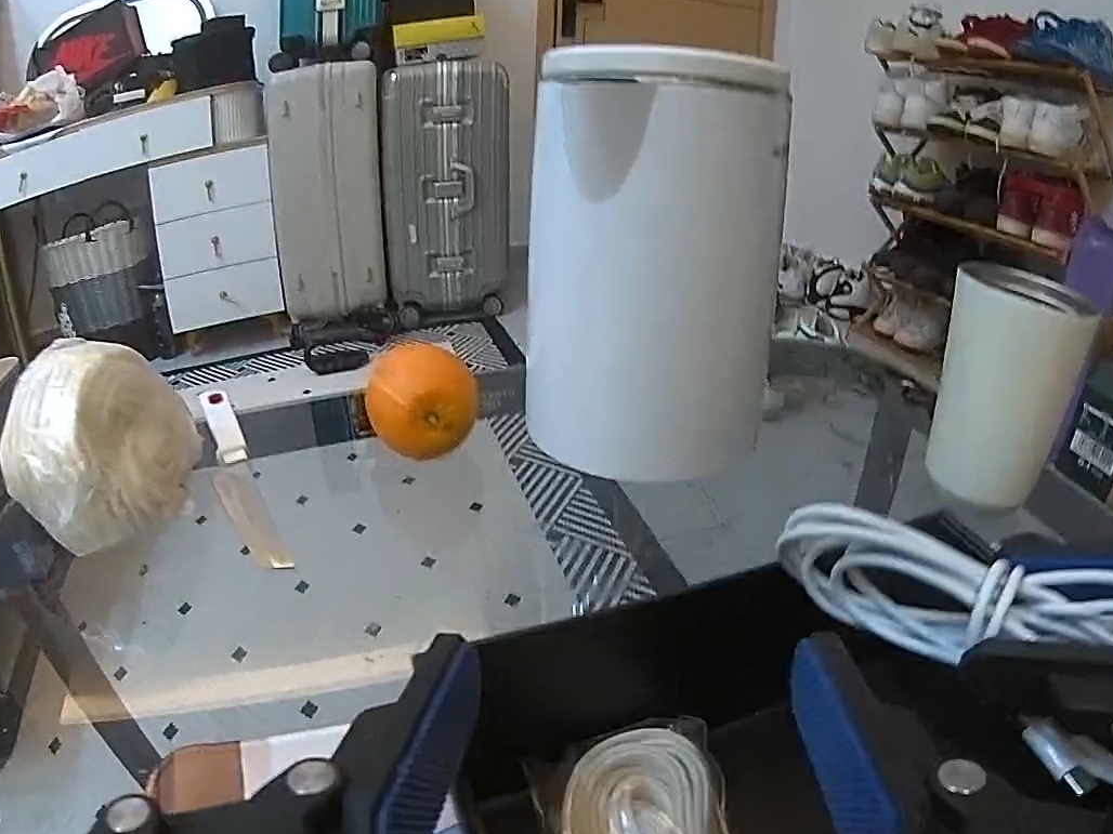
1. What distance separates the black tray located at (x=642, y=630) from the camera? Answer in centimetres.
about 17.3 cm
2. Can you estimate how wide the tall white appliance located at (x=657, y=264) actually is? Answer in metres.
about 0.133 m
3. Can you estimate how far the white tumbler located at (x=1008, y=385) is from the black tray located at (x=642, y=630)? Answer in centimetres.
about 24.2 cm
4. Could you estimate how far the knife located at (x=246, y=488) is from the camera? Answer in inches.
about 13.0 in
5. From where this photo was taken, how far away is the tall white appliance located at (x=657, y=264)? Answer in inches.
about 12.0 in
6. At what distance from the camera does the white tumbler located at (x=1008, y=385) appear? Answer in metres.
about 0.300 m
